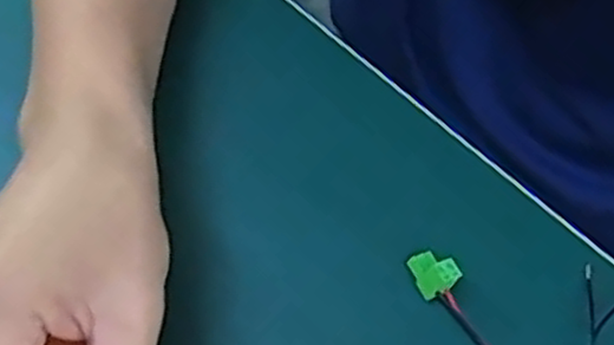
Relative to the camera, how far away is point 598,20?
0.325m

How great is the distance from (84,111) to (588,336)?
0.214 metres

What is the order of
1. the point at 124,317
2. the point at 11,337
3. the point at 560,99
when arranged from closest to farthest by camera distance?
the point at 11,337
the point at 124,317
the point at 560,99

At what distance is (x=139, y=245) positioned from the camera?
0.287m

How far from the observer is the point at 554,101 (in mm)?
380

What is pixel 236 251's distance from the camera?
0.341 metres

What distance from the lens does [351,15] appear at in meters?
0.521

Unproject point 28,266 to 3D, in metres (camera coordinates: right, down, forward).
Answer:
(-0.086, 0.029, 0.256)

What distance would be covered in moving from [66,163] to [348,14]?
280 mm

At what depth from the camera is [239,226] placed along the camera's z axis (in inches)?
13.54

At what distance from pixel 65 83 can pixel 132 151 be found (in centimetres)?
4.1

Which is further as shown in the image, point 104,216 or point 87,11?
point 87,11

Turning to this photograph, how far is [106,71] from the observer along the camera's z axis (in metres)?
0.312

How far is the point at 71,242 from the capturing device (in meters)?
0.268

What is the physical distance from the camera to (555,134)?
1.305 feet

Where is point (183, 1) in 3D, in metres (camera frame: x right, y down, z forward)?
(-0.057, -0.080, 0.380)

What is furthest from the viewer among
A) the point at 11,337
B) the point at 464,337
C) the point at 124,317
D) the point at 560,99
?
the point at 560,99

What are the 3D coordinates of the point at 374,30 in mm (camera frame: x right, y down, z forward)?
(41, -85, 485)

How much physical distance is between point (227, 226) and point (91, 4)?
0.349 ft

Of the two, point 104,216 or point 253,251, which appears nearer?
point 104,216

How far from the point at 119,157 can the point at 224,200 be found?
2.46 inches
